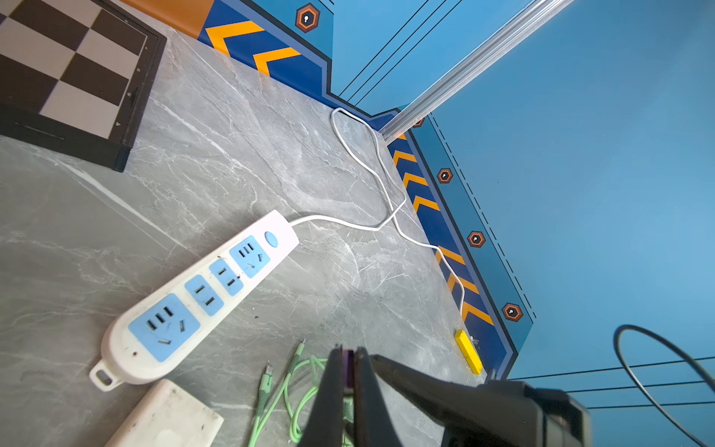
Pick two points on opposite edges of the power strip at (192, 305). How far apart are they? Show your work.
True size ~ 4.9 cm
Edge pixels: (173, 279), (211, 330)
Size in pixels = sqrt((211 - 173)**2 + (330 - 279)**2) = 64 px
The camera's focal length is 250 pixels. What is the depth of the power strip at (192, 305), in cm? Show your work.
Distance = focal length * true size / size in pixels = 250 * 4.9 / 64 = 19.1 cm
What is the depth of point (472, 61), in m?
0.69
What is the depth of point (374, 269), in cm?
46.7
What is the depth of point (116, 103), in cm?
21.5
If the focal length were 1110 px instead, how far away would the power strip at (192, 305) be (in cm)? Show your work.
Distance = focal length * true size / size in pixels = 1110 * 4.9 / 64 = 85.0 cm
